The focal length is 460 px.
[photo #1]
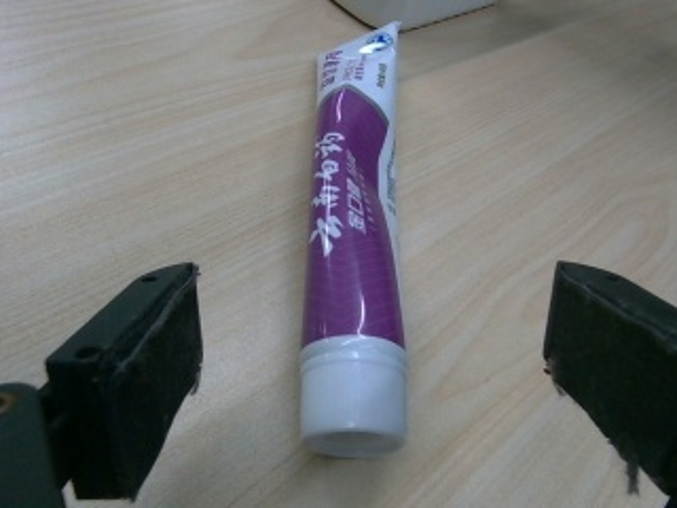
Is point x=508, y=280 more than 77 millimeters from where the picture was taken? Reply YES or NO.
YES
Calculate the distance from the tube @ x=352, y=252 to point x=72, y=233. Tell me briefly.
Best guess: 91 millimeters.
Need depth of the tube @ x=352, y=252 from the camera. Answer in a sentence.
The camera is 133 millimeters from the tube @ x=352, y=252.
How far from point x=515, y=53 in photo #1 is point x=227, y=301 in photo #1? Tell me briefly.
Straight line: 254 millimeters.
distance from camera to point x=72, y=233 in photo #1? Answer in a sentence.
I'd say 147 millimeters.
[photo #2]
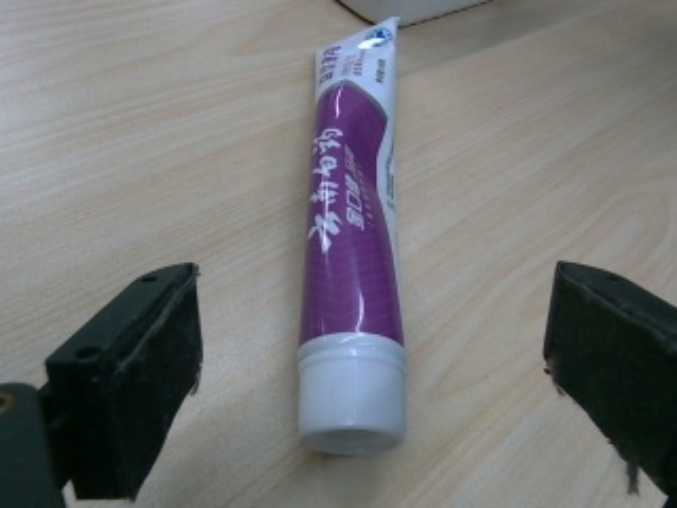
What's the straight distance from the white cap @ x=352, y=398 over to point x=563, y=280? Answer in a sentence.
It comes to 54 millimeters.
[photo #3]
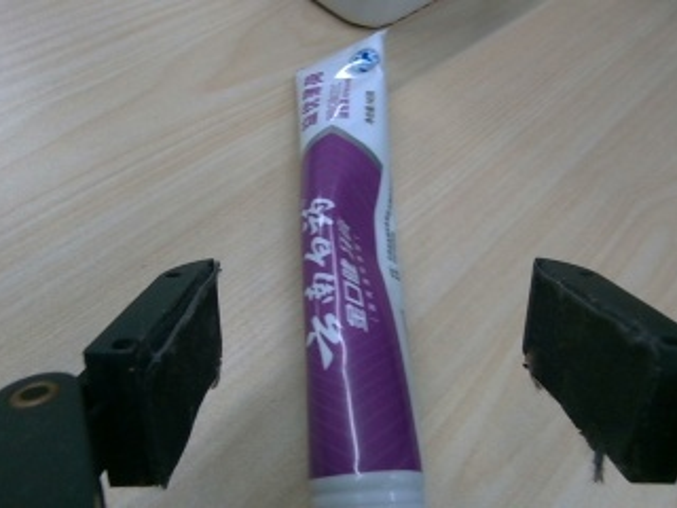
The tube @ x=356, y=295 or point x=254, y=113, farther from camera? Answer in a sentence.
Point x=254, y=113 is the more distant one.
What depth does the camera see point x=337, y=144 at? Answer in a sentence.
The depth is 159 millimeters.
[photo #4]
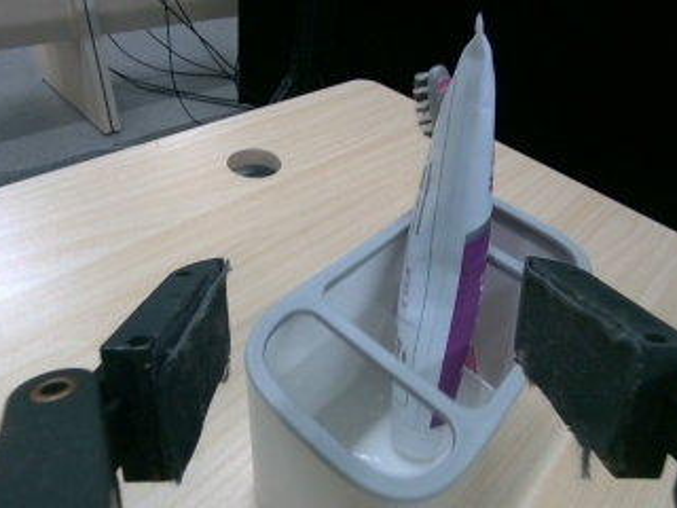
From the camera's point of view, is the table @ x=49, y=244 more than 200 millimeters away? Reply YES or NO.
YES
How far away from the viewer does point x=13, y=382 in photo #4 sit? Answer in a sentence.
I'd say 242 millimeters.
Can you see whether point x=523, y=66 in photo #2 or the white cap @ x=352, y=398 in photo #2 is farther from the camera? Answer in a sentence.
Point x=523, y=66 in photo #2 is deeper.
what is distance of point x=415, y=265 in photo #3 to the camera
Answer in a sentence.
I'd estimate 170 millimeters.
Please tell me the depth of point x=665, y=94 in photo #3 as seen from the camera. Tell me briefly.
254 millimeters or so.
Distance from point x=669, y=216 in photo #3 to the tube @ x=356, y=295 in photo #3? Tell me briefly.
Estimated: 165 millimeters.
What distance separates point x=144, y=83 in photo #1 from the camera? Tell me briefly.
Estimated at 198 millimeters.
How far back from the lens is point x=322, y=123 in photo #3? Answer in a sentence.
Point x=322, y=123 in photo #3 sits about 168 millimeters away.
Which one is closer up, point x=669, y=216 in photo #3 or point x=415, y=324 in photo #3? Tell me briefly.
Point x=415, y=324 in photo #3, it seems.
